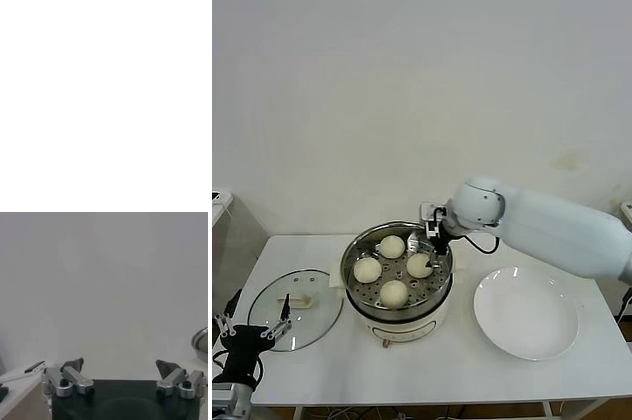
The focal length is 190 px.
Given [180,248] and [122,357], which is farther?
[122,357]

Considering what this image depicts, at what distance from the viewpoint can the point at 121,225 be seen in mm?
645

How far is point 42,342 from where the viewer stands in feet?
2.456

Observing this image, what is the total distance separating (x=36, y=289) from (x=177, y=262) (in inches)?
20.87

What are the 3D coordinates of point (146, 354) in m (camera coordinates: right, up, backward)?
(0.159, -0.142, -0.683)

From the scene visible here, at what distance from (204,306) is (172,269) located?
0.560 feet

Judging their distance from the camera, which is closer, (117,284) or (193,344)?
(193,344)

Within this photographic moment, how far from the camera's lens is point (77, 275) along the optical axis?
2.279 feet

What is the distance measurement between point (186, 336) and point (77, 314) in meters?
0.408

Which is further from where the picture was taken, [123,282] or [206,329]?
[123,282]

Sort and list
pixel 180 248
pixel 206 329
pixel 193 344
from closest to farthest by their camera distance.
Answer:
1. pixel 193 344
2. pixel 206 329
3. pixel 180 248

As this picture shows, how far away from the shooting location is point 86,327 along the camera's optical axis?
0.711 metres

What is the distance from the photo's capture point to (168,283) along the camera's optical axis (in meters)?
0.639

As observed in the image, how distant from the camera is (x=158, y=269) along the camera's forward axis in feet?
2.098

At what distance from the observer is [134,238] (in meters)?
0.642

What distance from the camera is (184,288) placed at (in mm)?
630

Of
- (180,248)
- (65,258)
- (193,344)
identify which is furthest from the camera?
(65,258)

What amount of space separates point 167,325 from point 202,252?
0.273m

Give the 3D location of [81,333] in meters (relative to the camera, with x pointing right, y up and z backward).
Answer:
(-0.085, -0.066, -0.717)

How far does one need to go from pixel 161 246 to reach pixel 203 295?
0.221 metres

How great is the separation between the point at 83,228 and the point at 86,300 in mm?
259

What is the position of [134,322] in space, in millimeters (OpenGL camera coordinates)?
(113, -26, -677)

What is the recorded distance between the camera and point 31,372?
660 mm
